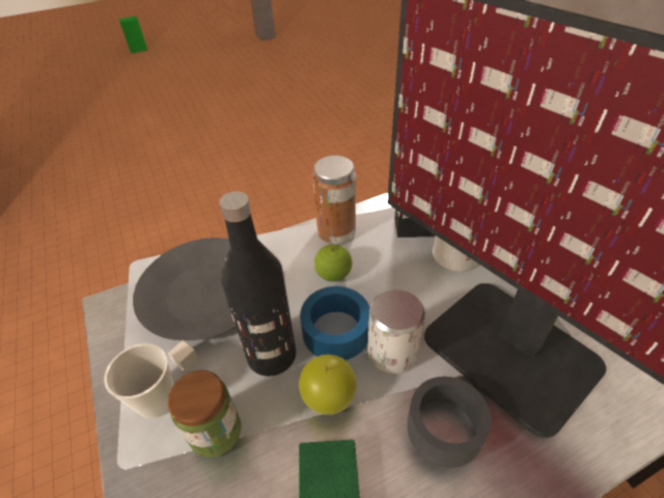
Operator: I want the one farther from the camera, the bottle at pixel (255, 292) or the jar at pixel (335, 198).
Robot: Between the bottle at pixel (255, 292) and the jar at pixel (335, 198), the object deeper in the scene is the jar.
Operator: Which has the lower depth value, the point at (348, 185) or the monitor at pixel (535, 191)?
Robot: Of the point at (348, 185) and the monitor at pixel (535, 191), the one in front from the camera's view is the monitor at pixel (535, 191).
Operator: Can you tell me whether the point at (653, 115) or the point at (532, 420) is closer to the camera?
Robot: For the point at (653, 115) versus the point at (532, 420), closer to the camera is the point at (653, 115).
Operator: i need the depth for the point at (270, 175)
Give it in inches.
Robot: The camera's distance to the point at (270, 175) comes out to 81.2 inches.
